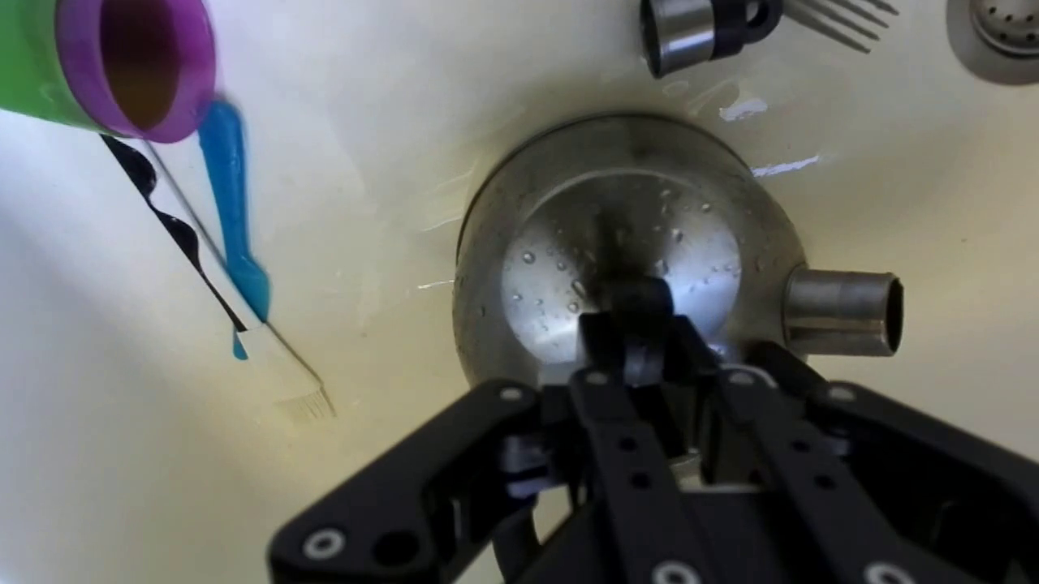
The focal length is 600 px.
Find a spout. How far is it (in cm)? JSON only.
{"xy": [845, 311], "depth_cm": 21.3}
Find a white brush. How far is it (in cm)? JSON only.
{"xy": [279, 369], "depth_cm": 40.2}
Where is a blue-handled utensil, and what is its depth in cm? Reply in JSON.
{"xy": [231, 203], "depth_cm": 34.2}
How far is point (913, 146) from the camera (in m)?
0.334
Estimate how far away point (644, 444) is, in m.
0.097
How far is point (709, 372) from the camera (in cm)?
13.2
